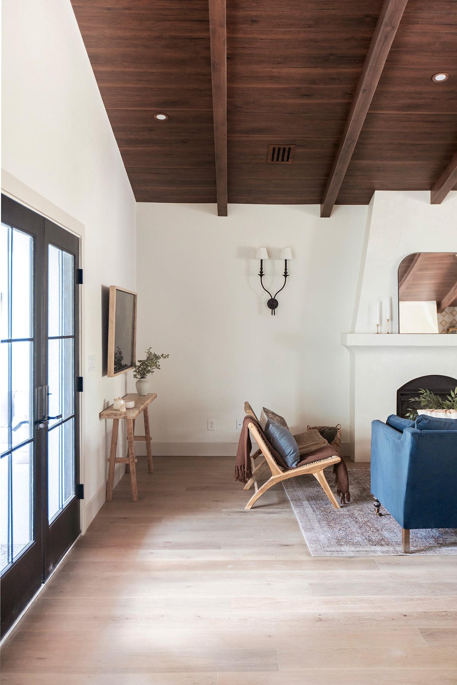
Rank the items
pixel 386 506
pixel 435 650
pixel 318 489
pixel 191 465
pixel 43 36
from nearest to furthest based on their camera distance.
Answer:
pixel 435 650, pixel 43 36, pixel 386 506, pixel 318 489, pixel 191 465

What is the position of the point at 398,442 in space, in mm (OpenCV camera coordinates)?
(1139, 669, 3049)

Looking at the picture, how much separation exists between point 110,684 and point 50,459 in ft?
4.17

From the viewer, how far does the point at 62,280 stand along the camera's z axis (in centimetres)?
293

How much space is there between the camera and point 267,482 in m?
3.68

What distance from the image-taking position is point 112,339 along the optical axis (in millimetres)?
3807

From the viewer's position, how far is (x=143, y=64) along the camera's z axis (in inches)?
138

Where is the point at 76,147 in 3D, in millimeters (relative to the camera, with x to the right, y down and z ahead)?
(-1049, -1349, 3131)

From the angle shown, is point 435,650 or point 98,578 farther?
point 98,578

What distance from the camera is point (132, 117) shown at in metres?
4.00

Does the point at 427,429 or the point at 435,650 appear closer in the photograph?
the point at 435,650

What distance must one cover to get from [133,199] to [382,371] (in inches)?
134

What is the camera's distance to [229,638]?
84.7 inches

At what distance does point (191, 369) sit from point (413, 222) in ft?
9.74

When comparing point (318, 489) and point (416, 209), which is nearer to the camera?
point (318, 489)

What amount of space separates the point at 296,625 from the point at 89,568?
4.29 ft

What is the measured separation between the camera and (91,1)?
3.11 m

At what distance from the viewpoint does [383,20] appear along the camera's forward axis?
117 inches

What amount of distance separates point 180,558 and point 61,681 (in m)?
1.09

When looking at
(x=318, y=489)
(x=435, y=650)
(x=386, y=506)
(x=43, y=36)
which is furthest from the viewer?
(x=318, y=489)

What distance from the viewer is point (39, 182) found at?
250cm

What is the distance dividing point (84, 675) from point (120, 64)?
12.9 feet

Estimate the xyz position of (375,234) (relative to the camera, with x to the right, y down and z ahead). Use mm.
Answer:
(1622, -1189, 5016)
